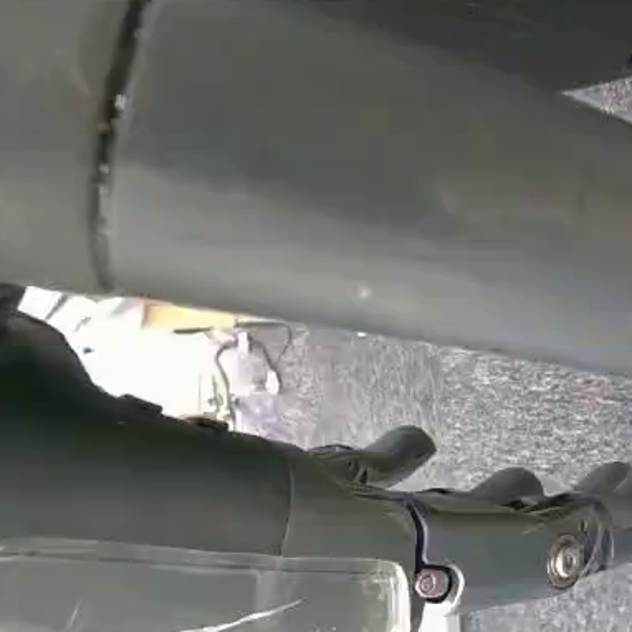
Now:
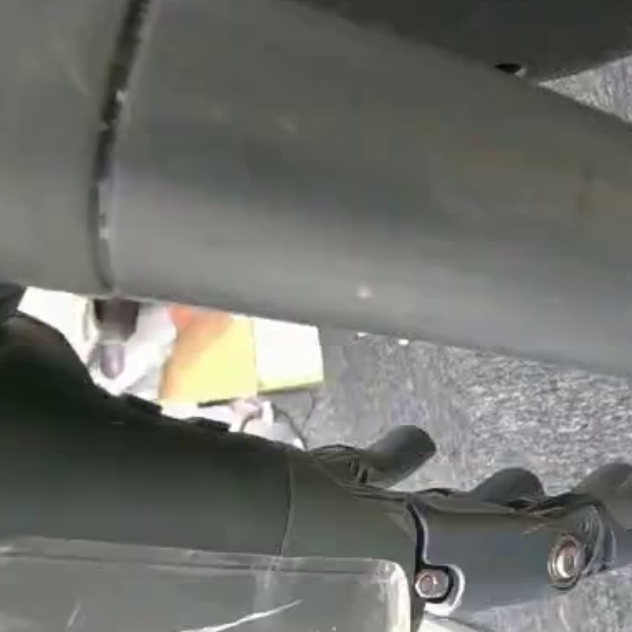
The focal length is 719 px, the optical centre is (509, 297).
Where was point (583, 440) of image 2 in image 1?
[552, 400]
